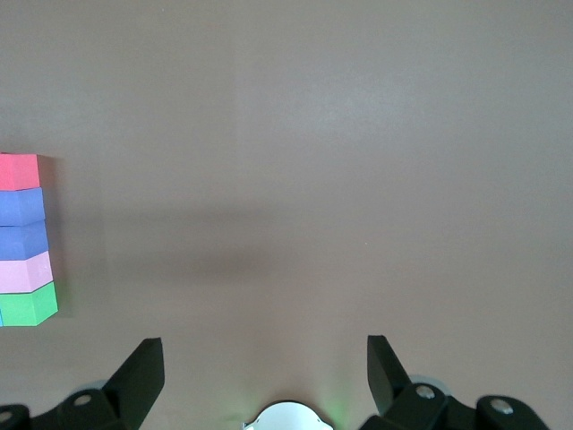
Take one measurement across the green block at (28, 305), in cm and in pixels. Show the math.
Physical size ≈ 6.1 cm
Opposite edges: (25, 293), (33, 325)
Apparent size = √((33 − 25)² + (325 − 293)²) = 33 px
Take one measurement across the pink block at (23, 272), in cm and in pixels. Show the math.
Physical size ≈ 5.6 cm
Opposite edges: (21, 261), (28, 292)
Apparent size = √((28 − 21)² + (292 − 261)²) = 32 px
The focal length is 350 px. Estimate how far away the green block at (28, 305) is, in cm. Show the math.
Depth = focal length × physical size / apparent size = 350 × 6.1 / 33 = 64.7 cm
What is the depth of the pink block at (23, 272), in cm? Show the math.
Depth = focal length × physical size / apparent size = 350 × 5.6 / 32 = 61.2 cm
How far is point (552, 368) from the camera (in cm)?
69.9
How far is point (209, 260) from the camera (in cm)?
65.7
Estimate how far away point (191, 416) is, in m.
0.722
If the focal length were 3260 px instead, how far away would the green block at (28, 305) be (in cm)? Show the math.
Depth = focal length × physical size / apparent size = 3260 × 6.1 / 33 = 602.6 cm
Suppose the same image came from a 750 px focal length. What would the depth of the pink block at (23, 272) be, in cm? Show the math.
Depth = focal length × physical size / apparent size = 750 × 5.6 / 32 = 131.2 cm
